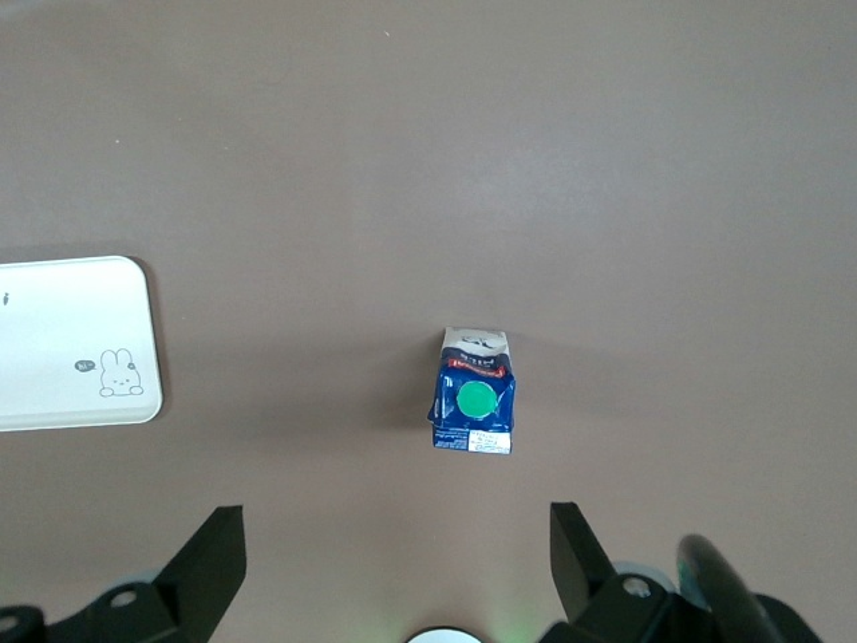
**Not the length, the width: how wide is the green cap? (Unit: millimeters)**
Roughly 35 mm.

